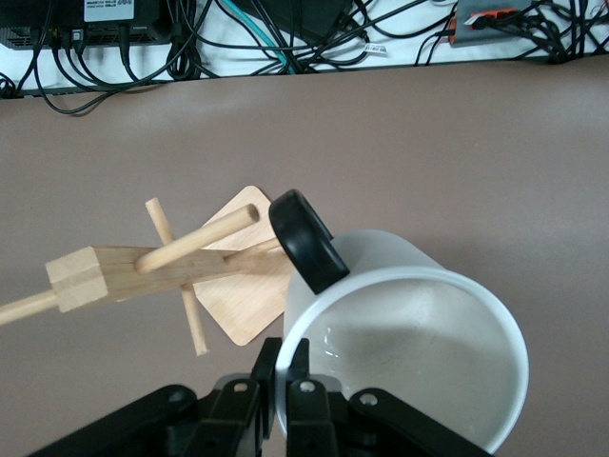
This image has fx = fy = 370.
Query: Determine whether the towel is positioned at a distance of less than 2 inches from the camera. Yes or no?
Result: I don't see any towel in this image.
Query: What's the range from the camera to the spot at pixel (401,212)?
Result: Roughly 19.3 inches from the viewpoint.
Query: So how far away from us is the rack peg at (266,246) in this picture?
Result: About 18.2 inches from the camera.
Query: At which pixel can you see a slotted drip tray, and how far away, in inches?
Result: I can't tell, because I don't see any slotted drip tray.
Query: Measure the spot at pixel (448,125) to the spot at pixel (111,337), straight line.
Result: Around 21.5 inches.
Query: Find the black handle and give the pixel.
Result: (306,240)
